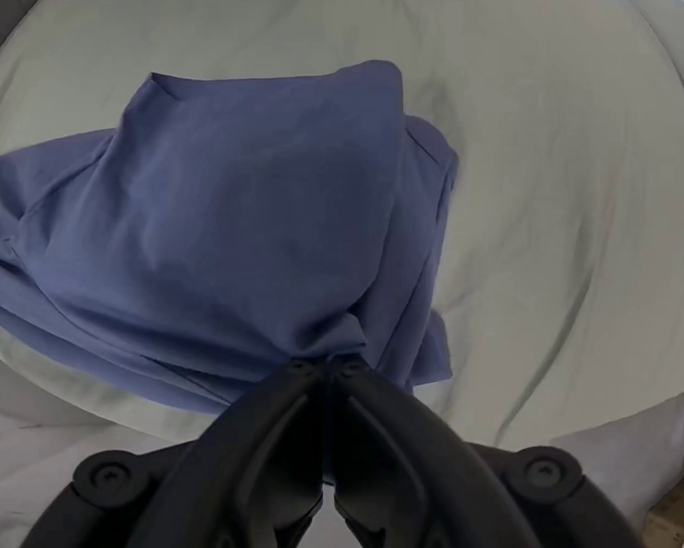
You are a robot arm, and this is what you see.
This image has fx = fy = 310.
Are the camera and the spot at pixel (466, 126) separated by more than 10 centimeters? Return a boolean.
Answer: true
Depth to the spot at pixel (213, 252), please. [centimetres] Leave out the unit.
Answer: 11.4
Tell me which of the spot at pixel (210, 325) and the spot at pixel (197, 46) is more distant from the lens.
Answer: spot at pixel (197, 46)
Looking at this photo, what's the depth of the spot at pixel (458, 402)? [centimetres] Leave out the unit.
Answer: 12.5
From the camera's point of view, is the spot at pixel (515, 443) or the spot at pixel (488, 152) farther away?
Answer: spot at pixel (488, 152)
